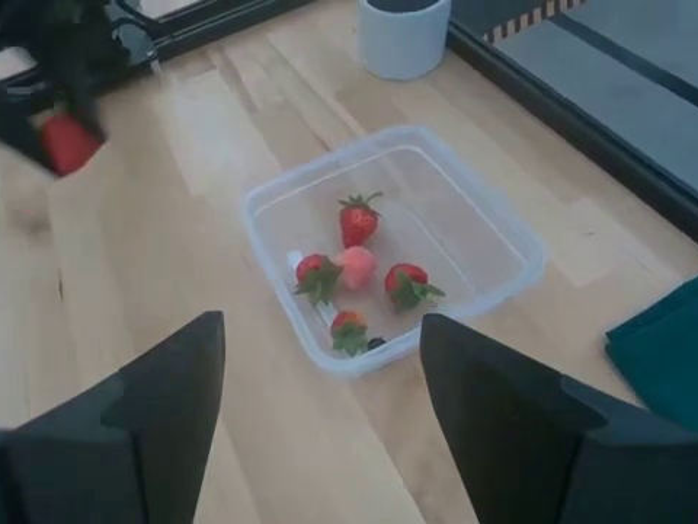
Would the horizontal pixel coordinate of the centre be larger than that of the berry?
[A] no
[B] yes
B
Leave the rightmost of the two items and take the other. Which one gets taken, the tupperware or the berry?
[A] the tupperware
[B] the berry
B
